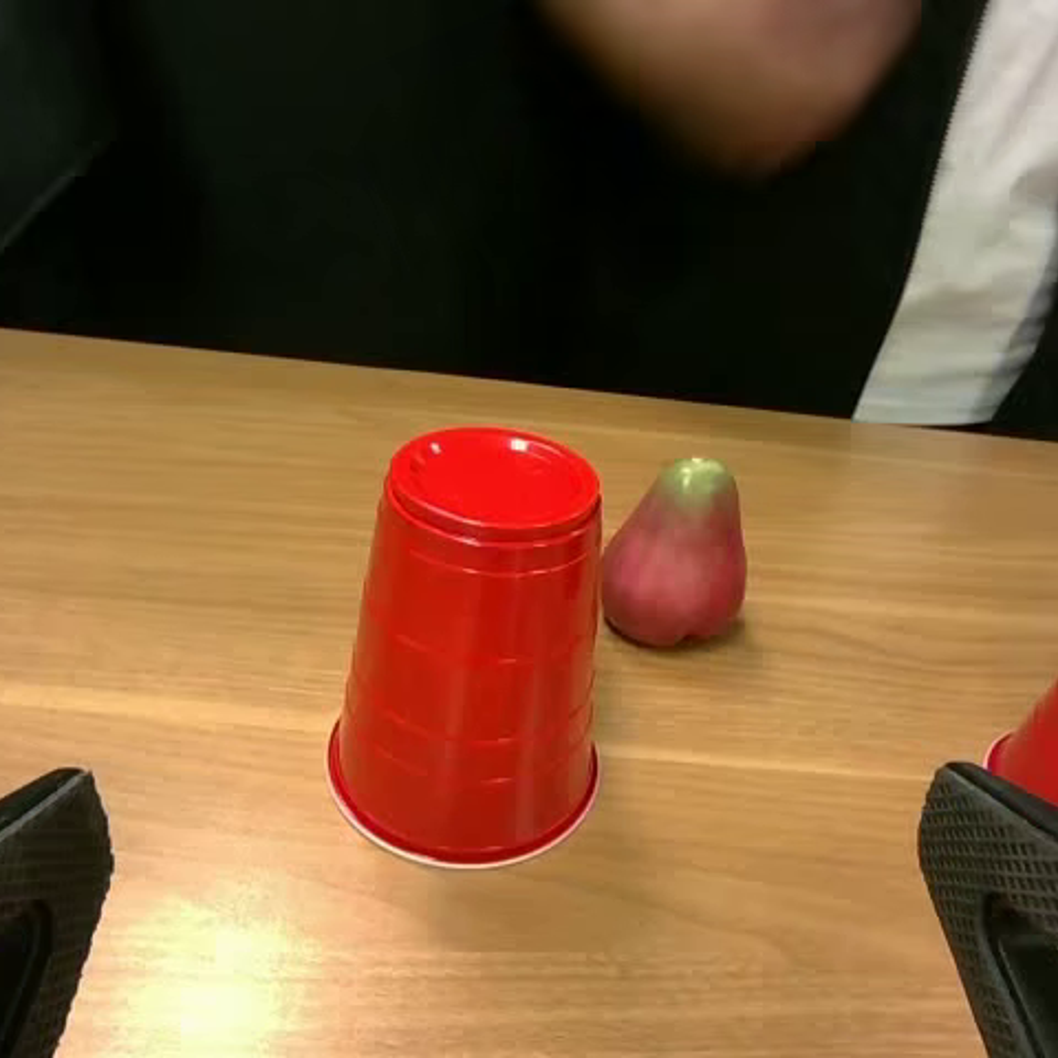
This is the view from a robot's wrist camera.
Quick question, how long is the cup near (461, 754)? Roughly is fine. Approximately 5 in
Which is the far one, the small red-and-green pear-shaped fruit or the cup near (461, 754)? The small red-and-green pear-shaped fruit
How far is the small red-and-green pear-shaped fruit near (677, 560) located from the cup near (461, 754)? Roughly is fine. Approximately 5 in
For my lab report, what is the width of the cup near (461, 754)? Roughly is fine. Approximately 3 in
